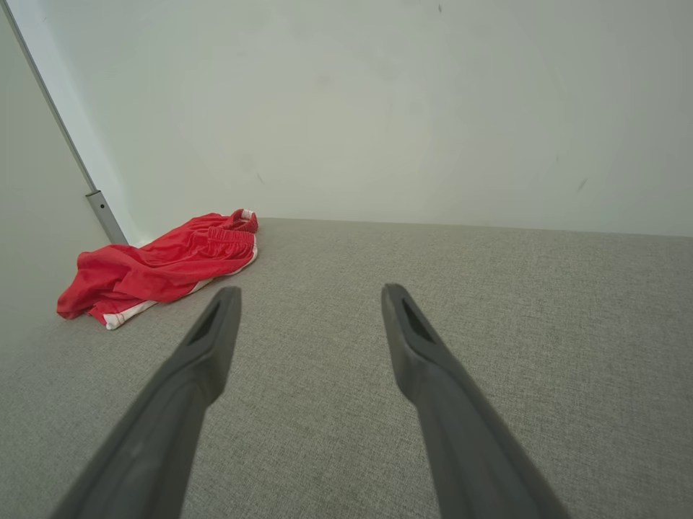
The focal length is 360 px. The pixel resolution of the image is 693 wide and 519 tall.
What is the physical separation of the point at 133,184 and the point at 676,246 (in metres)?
1.117

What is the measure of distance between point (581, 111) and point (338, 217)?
397mm

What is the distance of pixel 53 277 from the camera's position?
880 millimetres

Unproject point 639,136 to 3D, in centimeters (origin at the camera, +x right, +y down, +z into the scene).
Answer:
(34.3, -14.4, 42.3)

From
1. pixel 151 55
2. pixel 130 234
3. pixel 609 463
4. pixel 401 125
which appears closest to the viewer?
pixel 609 463

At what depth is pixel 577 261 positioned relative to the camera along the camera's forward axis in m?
0.308

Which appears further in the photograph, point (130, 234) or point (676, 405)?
point (130, 234)

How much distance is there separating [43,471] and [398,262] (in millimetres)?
324

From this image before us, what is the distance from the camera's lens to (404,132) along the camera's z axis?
548mm

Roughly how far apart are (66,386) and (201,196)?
624mm

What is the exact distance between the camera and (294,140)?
649mm

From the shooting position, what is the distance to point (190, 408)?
0.070m

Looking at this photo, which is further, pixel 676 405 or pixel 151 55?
pixel 151 55

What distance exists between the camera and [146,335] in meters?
0.321

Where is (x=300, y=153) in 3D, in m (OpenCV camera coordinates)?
(-0.085, -0.198, 0.655)

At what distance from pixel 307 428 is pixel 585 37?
49.7 cm

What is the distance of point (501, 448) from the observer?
0.064 metres

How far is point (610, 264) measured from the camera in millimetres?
298

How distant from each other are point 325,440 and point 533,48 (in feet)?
1.589

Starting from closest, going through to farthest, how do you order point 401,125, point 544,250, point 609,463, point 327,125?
point 609,463 < point 544,250 < point 401,125 < point 327,125

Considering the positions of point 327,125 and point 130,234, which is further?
point 130,234

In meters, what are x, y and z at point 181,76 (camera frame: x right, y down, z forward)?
(-0.339, -0.378, 0.700)

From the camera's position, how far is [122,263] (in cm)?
36.0
